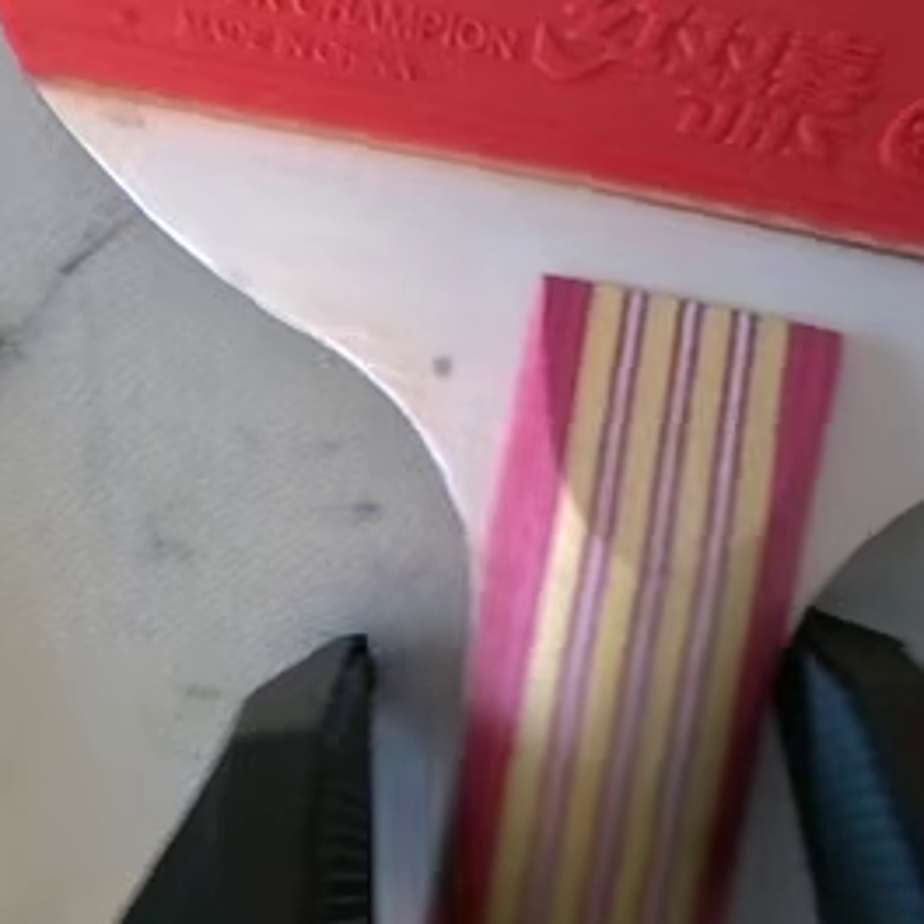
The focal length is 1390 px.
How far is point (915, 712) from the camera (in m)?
0.11
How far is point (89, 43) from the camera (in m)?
0.10
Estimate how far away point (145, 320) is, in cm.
12.7
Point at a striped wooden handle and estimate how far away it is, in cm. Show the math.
Position in the image: (635, 600)
Endpoints: (467, 723), (748, 778)
Span in the image = sqrt((748 - 467)^2 + (778 - 723)^2) = 286 px
True span ≈ 2.5 cm
Depth = focal length * true span / span in the image = 1390 * 2.5 / 286 = 12.2 cm
